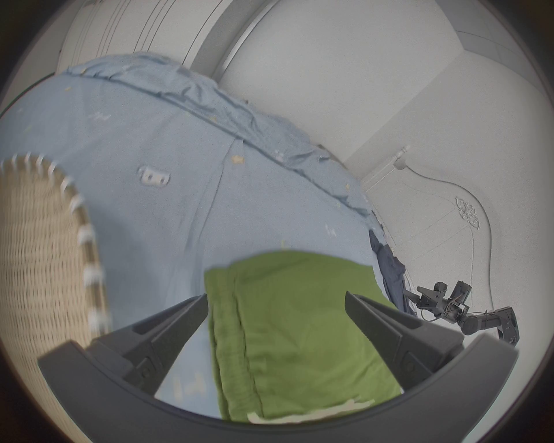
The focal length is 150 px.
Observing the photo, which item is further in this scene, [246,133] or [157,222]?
[246,133]

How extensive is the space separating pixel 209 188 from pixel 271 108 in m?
1.364

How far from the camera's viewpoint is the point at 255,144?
411 millimetres

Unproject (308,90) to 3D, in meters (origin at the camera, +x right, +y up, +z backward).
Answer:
(0.279, 1.170, -1.053)

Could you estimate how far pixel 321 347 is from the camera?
166mm

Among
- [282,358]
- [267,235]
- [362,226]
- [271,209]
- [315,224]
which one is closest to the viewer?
[282,358]

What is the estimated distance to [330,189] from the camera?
1.898ft

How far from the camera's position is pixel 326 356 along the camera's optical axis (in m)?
0.155

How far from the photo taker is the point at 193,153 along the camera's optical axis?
245 millimetres

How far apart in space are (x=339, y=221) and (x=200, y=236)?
1.425 ft

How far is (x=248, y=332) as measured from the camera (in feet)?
0.425

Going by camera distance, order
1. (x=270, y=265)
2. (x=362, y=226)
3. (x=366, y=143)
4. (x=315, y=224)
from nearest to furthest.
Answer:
(x=270, y=265), (x=315, y=224), (x=362, y=226), (x=366, y=143)

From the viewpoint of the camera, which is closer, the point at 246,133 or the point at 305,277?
the point at 305,277

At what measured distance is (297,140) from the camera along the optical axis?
0.550 meters

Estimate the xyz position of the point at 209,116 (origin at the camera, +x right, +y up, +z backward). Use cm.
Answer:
(-19.2, 30.2, -35.4)

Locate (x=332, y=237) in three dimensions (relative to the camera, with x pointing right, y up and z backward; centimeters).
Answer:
(14.9, -4.1, -38.7)

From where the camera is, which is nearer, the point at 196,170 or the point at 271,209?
the point at 196,170

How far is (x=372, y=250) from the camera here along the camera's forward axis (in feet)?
1.840

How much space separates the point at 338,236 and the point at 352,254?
0.071m

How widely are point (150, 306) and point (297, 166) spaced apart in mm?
499

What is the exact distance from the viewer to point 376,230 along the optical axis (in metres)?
0.761

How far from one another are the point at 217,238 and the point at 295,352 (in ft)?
0.569

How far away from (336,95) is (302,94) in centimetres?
33.3
